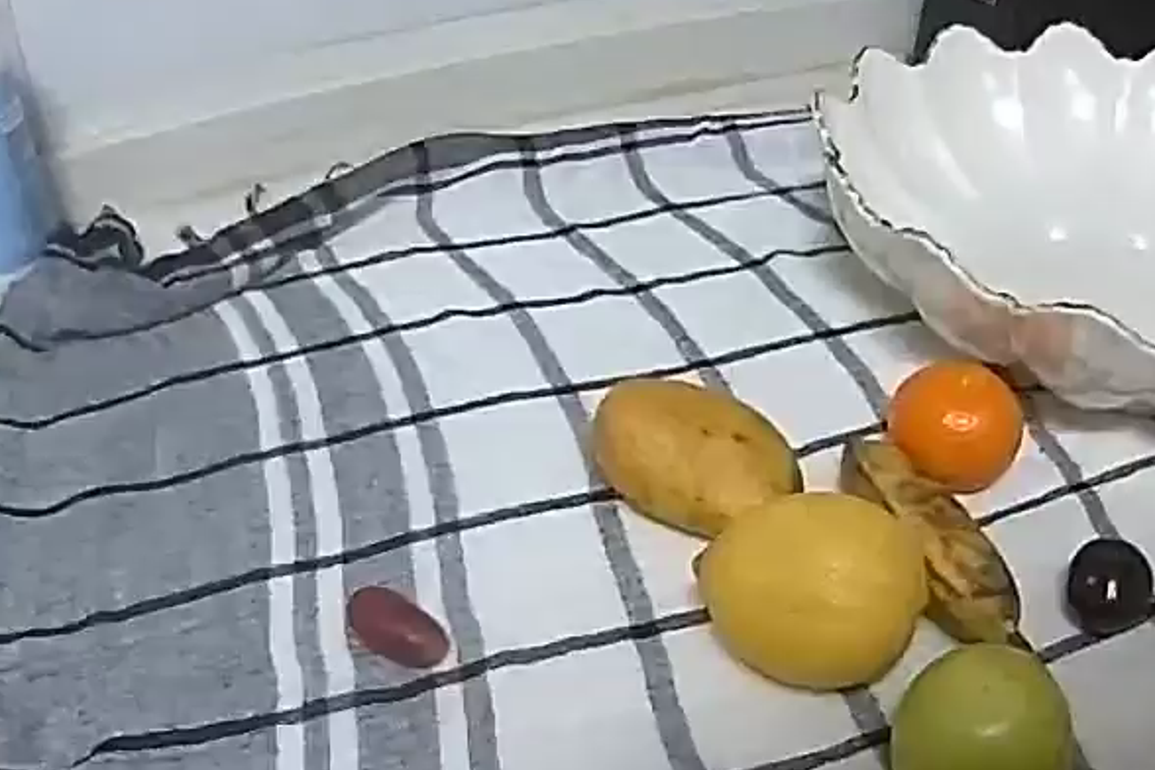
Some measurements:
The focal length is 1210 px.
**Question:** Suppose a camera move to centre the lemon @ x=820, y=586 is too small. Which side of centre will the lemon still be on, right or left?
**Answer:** Right

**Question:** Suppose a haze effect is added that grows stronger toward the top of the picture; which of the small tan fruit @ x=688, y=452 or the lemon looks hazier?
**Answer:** The small tan fruit

